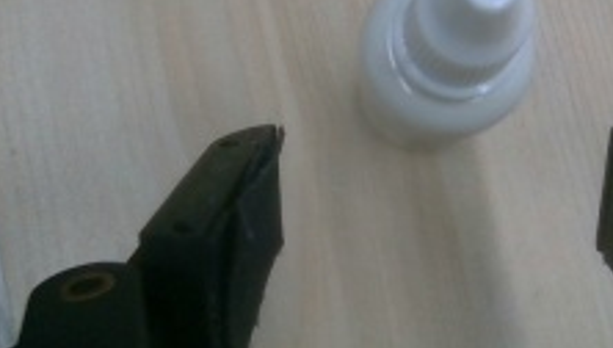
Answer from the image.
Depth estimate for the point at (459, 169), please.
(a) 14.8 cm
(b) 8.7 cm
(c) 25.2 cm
(a)
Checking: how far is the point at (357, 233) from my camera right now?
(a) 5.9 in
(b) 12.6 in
(a)
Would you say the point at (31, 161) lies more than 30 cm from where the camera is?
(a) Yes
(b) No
(b)
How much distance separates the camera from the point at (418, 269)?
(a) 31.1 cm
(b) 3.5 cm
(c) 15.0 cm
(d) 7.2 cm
(c)
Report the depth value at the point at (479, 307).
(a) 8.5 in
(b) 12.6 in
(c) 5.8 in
(c)
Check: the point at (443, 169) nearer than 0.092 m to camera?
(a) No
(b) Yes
(a)
